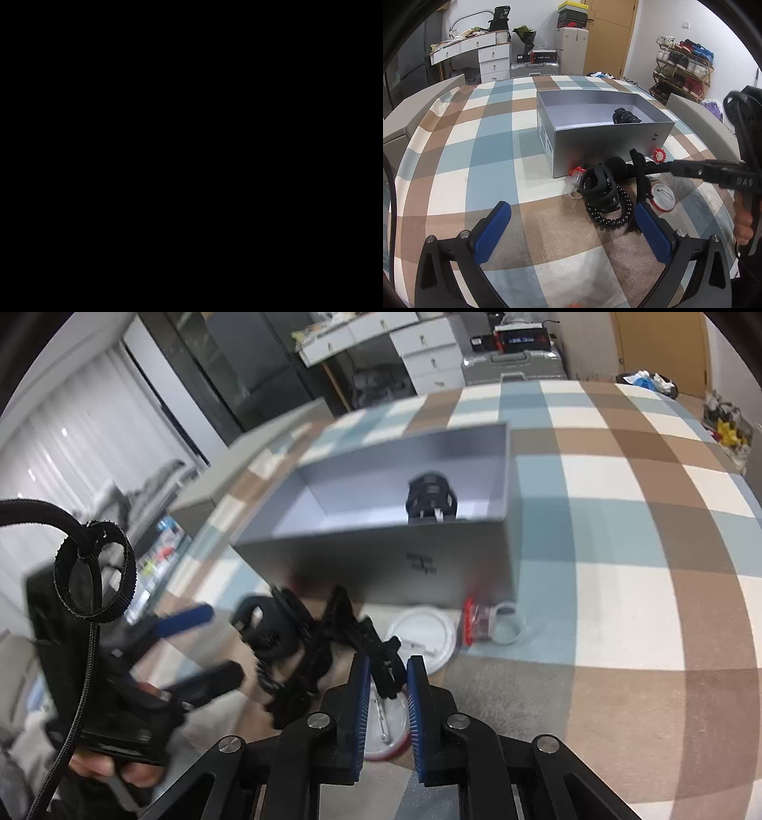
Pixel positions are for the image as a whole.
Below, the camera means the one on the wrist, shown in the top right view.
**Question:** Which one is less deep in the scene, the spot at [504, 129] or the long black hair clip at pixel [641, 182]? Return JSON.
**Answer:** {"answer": "long black hair clip at pixel [641, 182]"}

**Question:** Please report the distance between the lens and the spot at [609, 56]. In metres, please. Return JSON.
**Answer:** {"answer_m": 1.720}

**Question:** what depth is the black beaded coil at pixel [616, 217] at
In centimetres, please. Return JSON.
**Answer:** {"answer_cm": 13.4}

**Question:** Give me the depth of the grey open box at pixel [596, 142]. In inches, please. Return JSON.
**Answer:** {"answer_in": 5.5}

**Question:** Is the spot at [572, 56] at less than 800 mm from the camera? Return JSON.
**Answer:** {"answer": false}

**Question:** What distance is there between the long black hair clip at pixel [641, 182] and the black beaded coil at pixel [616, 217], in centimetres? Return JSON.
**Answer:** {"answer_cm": 4.4}

